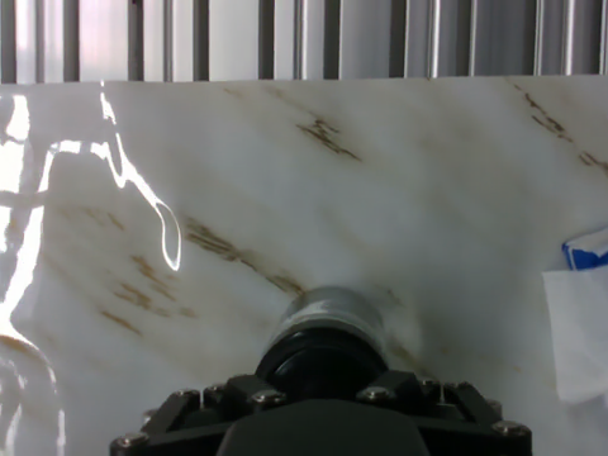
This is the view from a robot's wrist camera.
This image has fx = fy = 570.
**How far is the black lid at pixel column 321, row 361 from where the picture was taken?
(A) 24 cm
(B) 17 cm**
(A)

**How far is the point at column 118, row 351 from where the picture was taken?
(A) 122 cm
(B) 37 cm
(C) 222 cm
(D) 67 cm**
(B)

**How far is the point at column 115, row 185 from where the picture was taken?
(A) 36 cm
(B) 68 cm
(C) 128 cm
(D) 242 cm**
(A)

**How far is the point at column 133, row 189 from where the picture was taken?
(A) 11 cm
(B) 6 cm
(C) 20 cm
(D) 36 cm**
(D)

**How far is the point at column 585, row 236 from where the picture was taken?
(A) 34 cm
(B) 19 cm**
(A)

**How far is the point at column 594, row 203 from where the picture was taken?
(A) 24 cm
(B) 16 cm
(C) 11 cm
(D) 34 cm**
(D)

